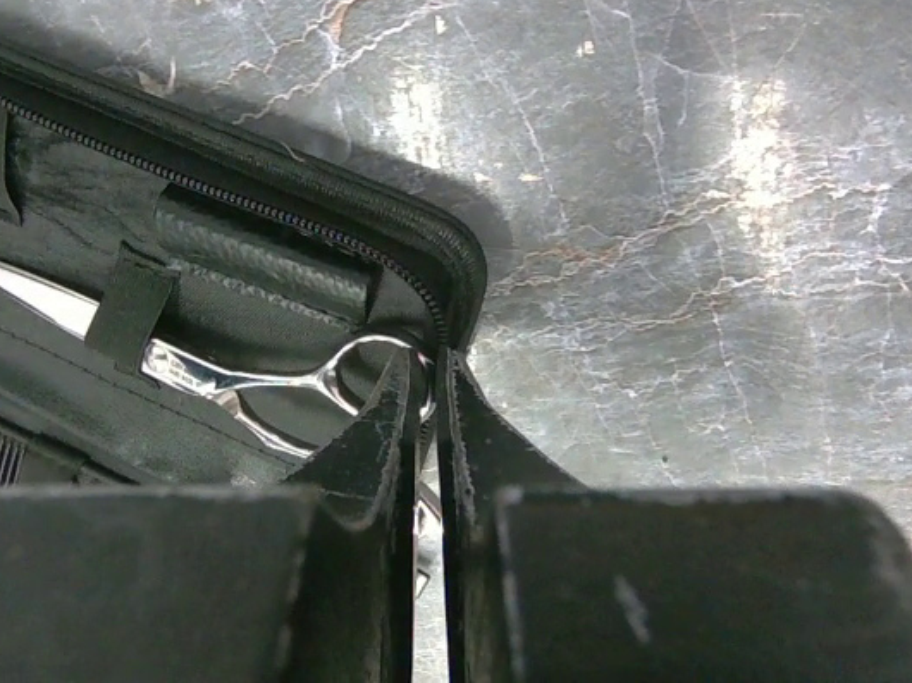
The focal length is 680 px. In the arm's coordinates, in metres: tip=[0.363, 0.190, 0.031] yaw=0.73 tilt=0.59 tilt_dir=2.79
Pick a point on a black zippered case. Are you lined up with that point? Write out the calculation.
Black zippered case: at (42, 167)
Going straight down, the gripper lands at: (453, 331)
Gap right in the picture ≈ -0.111 m
Gap up in the picture ≈ 0.036 m
Picture right, in the arm's axes = (cos(yaw), sin(yaw)) = (cos(0.73), sin(0.73)) = (0.745, 0.667)
Picture up, in the arm's axes = (-sin(yaw), cos(yaw)) = (-0.667, 0.745)
Move = gap right * picture right + gap up * picture up = -0.111 * (0.745, 0.667) + 0.036 * (-0.667, 0.745) = (-0.107, -0.047) m
Goal = tip + move = (0.363, 0.190) + (-0.107, -0.047) = (0.256, 0.143) m
Distance to move = sqrt((-0.107)^2 + (-0.047)^2) = 0.117 m
Lined up (within 0.02 m)? 0.117 >= 0.02, so no
